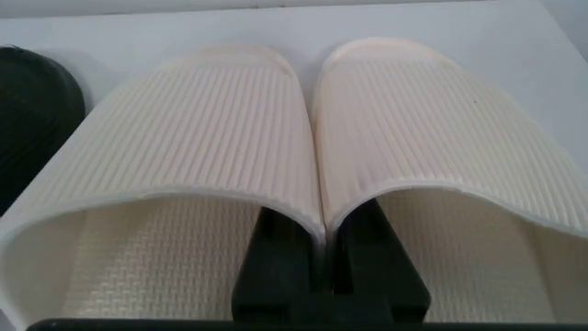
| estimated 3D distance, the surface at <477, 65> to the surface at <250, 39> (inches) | 5.7 |
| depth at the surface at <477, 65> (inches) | 7.3 |
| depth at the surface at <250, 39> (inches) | 7.8 |
